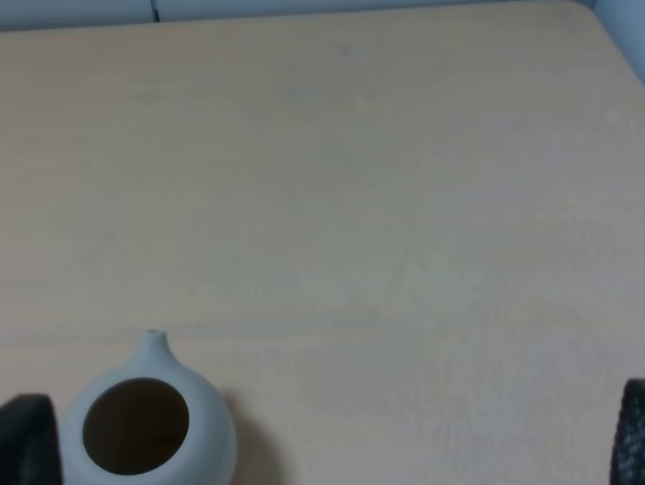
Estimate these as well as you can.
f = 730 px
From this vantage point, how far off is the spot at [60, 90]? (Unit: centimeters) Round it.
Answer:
about 58 centimeters
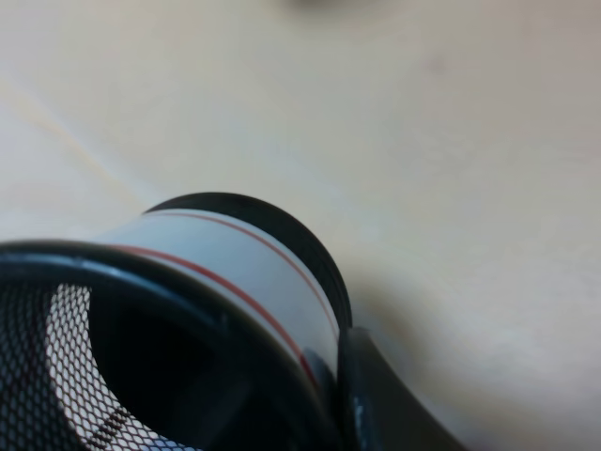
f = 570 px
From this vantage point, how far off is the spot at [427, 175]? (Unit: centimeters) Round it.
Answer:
about 28 centimeters
